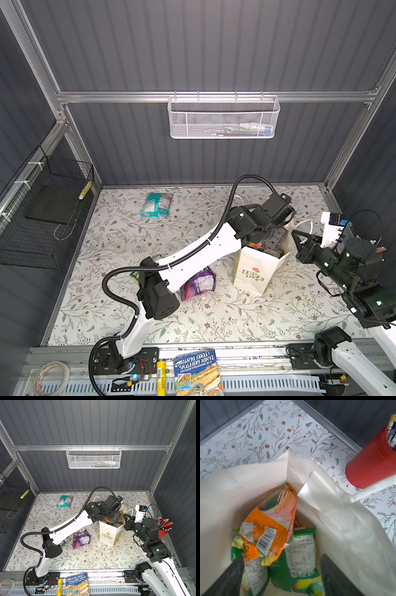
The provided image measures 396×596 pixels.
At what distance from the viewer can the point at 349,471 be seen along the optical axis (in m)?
0.389

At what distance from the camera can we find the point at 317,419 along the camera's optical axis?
46.7 cm

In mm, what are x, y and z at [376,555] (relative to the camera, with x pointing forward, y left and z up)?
(105, -66, -46)

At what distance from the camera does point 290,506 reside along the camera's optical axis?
6.18 inches

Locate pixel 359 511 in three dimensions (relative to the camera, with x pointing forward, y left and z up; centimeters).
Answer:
(10.1, -5.0, -1.0)

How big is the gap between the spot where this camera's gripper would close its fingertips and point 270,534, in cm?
5.7

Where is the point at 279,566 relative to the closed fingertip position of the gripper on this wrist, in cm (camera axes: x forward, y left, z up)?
(12.3, 2.2, -7.7)

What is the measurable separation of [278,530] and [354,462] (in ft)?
1.073

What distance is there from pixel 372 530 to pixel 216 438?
0.522 metres

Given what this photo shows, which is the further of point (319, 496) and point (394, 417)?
point (394, 417)

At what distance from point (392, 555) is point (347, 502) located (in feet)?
0.158

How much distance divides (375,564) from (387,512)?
1.137 ft

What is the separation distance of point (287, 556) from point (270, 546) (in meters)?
0.083

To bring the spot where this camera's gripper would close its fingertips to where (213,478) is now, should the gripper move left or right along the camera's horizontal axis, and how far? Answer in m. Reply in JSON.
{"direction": "left", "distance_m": 0.062}

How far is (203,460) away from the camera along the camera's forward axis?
0.351 m

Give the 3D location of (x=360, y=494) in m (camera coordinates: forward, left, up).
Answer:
(0.088, -0.045, 0.002)

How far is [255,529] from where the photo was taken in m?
0.153

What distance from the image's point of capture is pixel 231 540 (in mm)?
187

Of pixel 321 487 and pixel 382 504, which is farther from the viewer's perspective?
pixel 382 504

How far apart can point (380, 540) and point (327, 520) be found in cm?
5.6

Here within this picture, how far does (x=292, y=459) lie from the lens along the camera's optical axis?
108 millimetres

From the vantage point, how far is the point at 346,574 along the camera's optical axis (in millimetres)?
149

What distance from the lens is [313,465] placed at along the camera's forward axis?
0.338ft

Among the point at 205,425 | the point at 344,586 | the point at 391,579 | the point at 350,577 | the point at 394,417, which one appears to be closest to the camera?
the point at 344,586

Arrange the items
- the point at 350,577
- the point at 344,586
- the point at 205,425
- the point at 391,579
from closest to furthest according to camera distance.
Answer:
the point at 344,586 → the point at 391,579 → the point at 350,577 → the point at 205,425

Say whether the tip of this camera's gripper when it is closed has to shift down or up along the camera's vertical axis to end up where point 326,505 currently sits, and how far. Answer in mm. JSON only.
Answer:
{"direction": "up", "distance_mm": 43}

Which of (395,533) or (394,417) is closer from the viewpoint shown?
(394,417)
